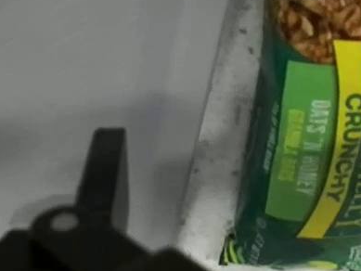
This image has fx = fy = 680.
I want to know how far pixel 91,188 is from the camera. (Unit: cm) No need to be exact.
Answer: Close to 13 centimeters.
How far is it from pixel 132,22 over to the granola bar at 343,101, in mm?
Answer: Looks like 63 millimeters.
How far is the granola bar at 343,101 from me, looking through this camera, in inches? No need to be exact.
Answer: Its depth is about 7 inches.
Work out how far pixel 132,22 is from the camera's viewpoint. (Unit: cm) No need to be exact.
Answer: Depth: 19 centimeters.
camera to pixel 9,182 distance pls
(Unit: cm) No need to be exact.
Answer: Looks like 23 centimeters.
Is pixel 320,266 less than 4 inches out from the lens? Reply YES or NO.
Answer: NO
